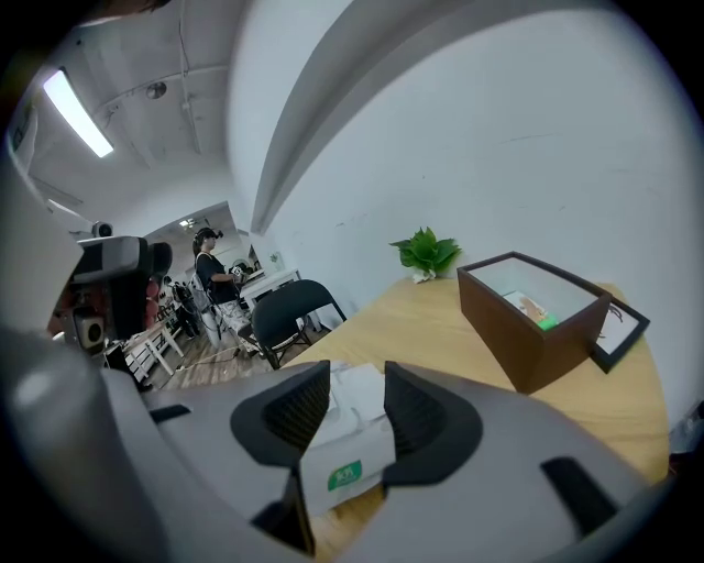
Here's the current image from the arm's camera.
<question>How much distance separates the camera from the spot at pixel <348, 124> (cm)? Tell me briefly.</question>
<answer>Maybe 47.2 centimeters.</answer>
<question>what depth is the spot at pixel <323, 317> at
I need it in cm. Tell me briefly.</question>
<answer>About 173.1 centimeters.</answer>
<question>Check if the spot at pixel <359, 313> is closer to camera than the spot at pixel <274, 230>.</question>
<answer>Yes.</answer>
<question>the depth at the spot at pixel <446, 344> (cm)? Tell me briefly.</question>
<answer>Approximately 25.4 centimeters.</answer>
<question>Any idea how far the spot at pixel <323, 317> is from the spot at pixel <231, 196> (cm)? Tell me briefly.</question>
<answer>Best guess: 262.2 centimeters.</answer>
